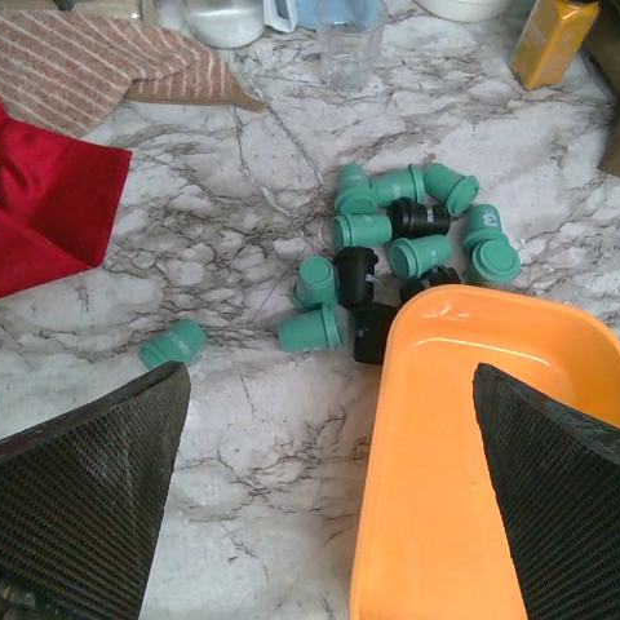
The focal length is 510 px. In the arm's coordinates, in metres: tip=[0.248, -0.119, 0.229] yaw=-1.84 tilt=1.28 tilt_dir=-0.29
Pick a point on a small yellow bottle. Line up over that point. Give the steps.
Small yellow bottle: pixel (557, 29)
Where the gripper would land: (305, 462)
Error right in the picture ≈ 0.213 m
Error up in the picture ≈ 0.357 m
Picture right, in the arm's axes = (cos(yaw), sin(yaw)) = (cos(-1.84), sin(-1.84)) = (-0.266, -0.964)
Picture up, in the arm's axes = (-sin(yaw), cos(yaw)) = (0.964, -0.266)
Move = error right * picture right + error up * picture up = 0.213 * (-0.266, -0.964) + 0.357 * (0.964, -0.266) = (0.287, -0.300) m
New position = tip + move = (0.248, -0.119) + (0.287, -0.300) = (0.535, -0.419) m
Length of the move = sqrt(0.287^2 + (-0.300)^2) = 0.415 m
Lined up before the move (within 0.02 m)? 0.415 >= 0.02, so no
